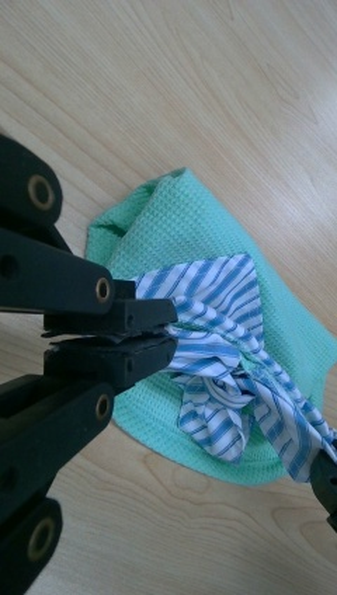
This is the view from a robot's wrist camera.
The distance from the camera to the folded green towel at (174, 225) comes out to 14.3 cm.
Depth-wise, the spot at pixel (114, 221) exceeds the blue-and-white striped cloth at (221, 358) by 2.3 cm.
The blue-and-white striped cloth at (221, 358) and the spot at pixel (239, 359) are 1.2 cm apart.
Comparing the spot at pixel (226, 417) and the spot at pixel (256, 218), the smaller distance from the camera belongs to the spot at pixel (226, 417).
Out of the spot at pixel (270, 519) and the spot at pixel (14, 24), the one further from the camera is the spot at pixel (270, 519).
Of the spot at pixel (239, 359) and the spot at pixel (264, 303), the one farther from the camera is the spot at pixel (264, 303).
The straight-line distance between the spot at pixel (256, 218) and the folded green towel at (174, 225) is 8.7 cm.
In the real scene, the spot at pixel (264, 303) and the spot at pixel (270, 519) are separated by 13.5 cm, point to point.
